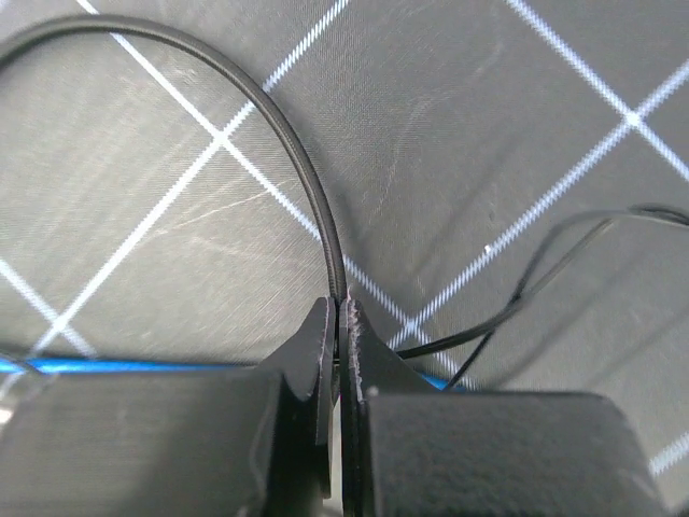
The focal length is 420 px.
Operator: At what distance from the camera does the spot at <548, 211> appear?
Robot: 15.2 cm
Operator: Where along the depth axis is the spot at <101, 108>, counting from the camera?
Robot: 16.6 cm
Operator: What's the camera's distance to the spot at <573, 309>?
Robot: 15.6 cm
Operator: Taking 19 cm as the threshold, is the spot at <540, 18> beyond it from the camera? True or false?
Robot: False
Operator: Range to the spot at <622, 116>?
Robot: 14.6 cm
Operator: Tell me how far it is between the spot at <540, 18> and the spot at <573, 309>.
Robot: 10.4 cm
